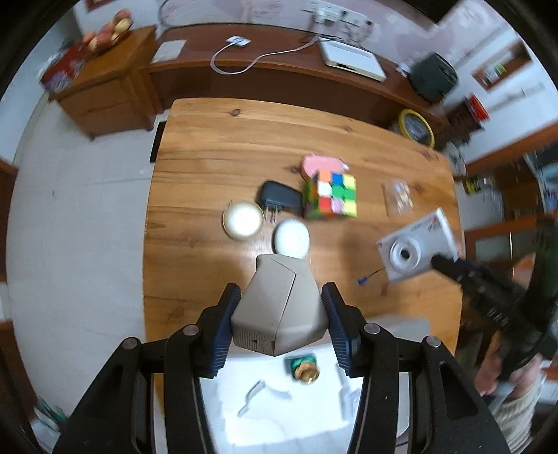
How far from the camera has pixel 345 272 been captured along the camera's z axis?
11.92 inches

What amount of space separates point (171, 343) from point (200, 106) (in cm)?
34.6

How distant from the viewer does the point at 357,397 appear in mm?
250

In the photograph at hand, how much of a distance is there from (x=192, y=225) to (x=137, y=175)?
856mm

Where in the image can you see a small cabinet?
[105, 87]

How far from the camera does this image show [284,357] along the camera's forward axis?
0.264m

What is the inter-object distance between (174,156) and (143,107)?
811 mm

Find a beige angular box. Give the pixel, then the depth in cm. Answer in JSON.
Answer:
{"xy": [279, 307], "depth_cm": 9.3}

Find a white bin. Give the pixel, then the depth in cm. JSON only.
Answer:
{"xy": [279, 402], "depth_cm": 25.1}

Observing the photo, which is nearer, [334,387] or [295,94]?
[334,387]

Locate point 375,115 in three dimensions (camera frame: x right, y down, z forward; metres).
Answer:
(0.549, -0.681, 1.009)

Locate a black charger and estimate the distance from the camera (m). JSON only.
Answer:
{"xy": [279, 199], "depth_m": 0.269}

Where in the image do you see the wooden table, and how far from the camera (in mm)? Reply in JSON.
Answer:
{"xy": [209, 140], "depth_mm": 285}

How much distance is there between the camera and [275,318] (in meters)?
0.091

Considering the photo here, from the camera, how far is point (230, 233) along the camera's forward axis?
26.1cm

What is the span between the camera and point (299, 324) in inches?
3.60

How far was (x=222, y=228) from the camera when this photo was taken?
273 millimetres

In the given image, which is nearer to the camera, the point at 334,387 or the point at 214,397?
the point at 214,397

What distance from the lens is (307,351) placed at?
0.888 ft

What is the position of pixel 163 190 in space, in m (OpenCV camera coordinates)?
(-0.161, -0.059, 0.261)

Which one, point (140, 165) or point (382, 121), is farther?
point (382, 121)

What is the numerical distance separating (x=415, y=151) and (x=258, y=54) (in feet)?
2.465
